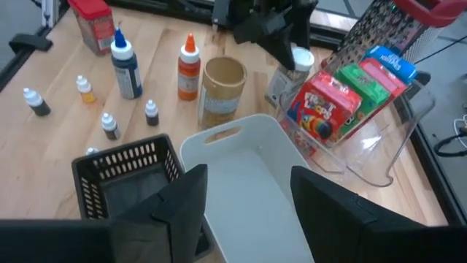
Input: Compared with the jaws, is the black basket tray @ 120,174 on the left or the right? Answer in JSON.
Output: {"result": "left"}
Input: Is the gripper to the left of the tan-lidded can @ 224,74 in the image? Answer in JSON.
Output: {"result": false}
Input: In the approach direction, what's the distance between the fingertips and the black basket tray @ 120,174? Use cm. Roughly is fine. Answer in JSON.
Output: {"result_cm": 18}
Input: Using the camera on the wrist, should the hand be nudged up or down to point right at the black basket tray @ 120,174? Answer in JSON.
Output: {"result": "down"}
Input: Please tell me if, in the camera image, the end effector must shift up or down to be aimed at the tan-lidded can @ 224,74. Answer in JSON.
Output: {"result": "up"}
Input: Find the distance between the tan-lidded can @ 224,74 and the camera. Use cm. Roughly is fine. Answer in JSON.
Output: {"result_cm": 32}
